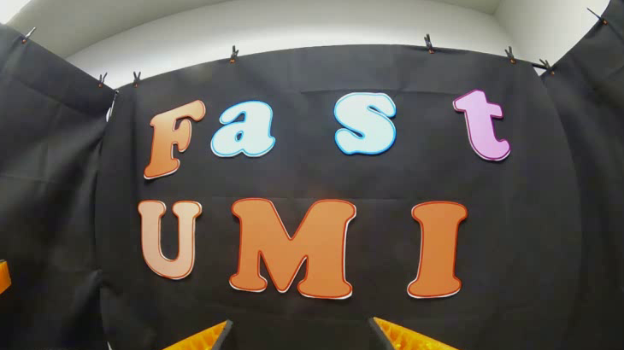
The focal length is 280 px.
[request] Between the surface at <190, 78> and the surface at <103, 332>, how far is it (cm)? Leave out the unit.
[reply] 140.7
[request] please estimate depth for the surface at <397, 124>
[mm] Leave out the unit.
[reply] 799
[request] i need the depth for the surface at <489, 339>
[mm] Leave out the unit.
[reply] 546
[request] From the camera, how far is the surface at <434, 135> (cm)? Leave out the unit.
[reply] 76.8
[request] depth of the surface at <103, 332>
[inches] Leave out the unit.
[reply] 30.5
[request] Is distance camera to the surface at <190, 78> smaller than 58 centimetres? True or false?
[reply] False
